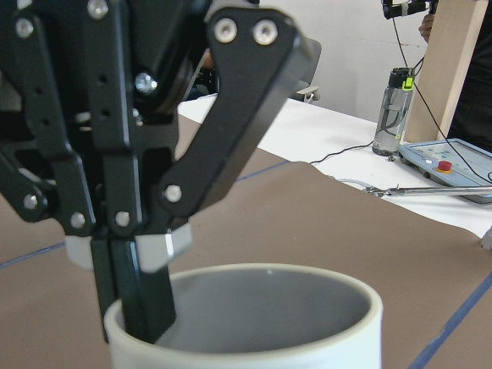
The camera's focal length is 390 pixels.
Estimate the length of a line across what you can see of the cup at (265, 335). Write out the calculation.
Real span ≈ 7.5 cm
Opposite edges: (107, 335), (379, 335)
Span in pixels = 379 - 107 = 272 px
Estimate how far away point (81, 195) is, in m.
0.121
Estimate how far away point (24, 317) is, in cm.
41.0
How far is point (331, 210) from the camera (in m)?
0.624
